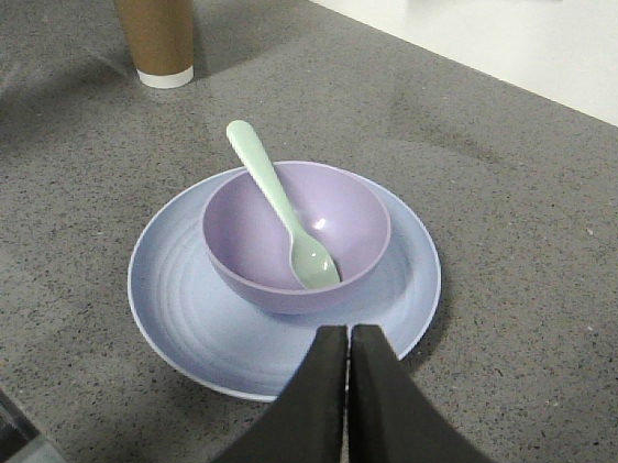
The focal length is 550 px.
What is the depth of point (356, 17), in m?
0.750
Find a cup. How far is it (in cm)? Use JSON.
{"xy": [155, 10], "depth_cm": 52.2}
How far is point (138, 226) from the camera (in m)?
0.439
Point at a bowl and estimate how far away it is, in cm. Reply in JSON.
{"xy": [341, 212], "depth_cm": 43.7}
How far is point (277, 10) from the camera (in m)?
0.755
